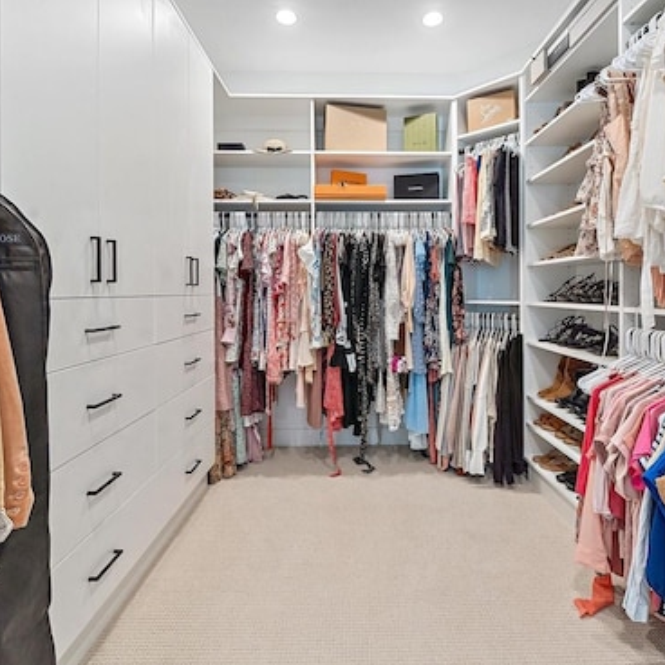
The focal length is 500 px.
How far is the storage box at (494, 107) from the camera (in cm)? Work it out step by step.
Opposite edges: (464, 116), (517, 103)
Real size ≈ 32.5 cm
Apparent size = √((517 − 464)² + (116 − 103)²) = 55 px
Depth = focal length × real size / apparent size = 500 × 32.5 / 55 = 295.5 cm
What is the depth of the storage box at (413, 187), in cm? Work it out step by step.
Opposite edges: (393, 186), (440, 185)
Real size ≈ 30.3 cm
Apparent size = √((440 − 393)² + (186 − 185)²) = 47 px
Depth = focal length × real size / apparent size = 500 × 30.3 / 47 = 322.3 cm
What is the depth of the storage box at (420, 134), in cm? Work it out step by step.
Opposite edges: (423, 113), (423, 151)
Real size ≈ 24.4 cm
Apparent size = 151 − 113 = 38 px
Depth = focal length × real size / apparent size = 500 × 24.4 / 38 = 321.1 cm
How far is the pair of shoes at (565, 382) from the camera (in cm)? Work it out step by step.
Opposite edges: (577, 359), (550, 402)
Real size ≈ 27.2 cm
Apparent size = √((577 − 550)² + (402 − 359)²) = 51 px
Depth = focal length × real size / apparent size = 500 × 27.2 / 51 = 266.7 cm
